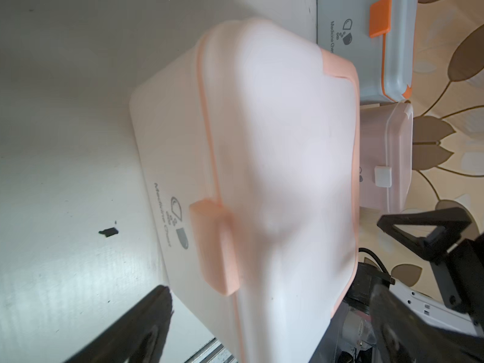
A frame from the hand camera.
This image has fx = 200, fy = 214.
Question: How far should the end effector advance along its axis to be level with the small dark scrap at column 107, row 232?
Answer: 75 millimeters

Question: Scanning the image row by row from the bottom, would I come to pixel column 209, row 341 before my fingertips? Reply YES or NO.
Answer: YES

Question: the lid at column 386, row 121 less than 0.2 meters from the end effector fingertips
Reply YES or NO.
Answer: NO

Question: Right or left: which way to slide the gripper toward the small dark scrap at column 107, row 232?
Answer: left

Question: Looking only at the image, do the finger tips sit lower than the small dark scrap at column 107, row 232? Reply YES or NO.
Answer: YES

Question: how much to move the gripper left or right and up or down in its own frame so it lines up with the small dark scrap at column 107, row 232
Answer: 142 millimeters to the left / 28 millimeters down

